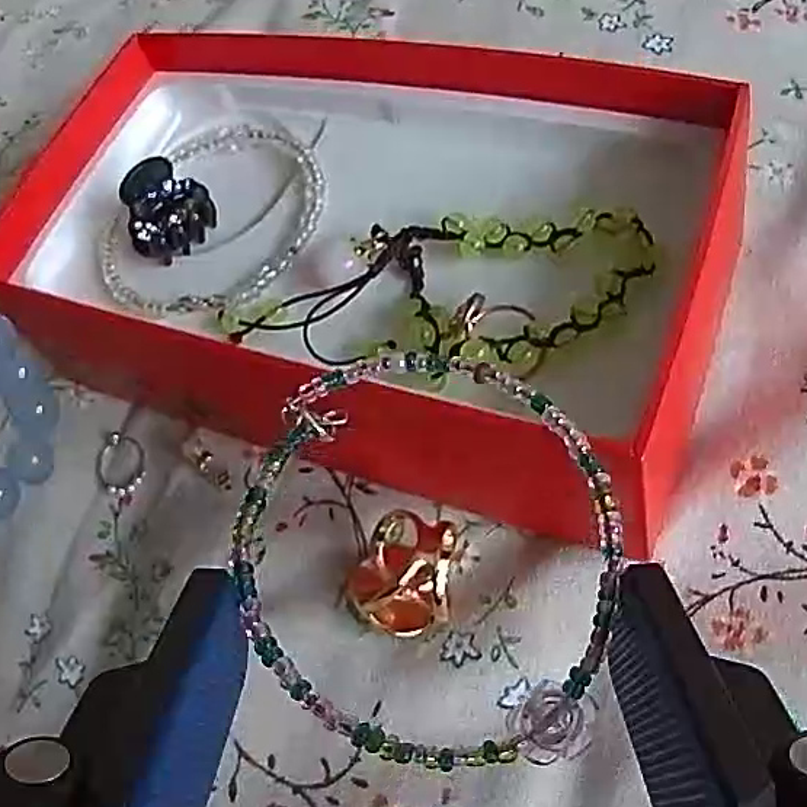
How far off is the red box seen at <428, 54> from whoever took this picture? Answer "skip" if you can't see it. approx. 212 mm
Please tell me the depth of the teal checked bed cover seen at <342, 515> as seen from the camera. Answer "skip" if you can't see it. skip
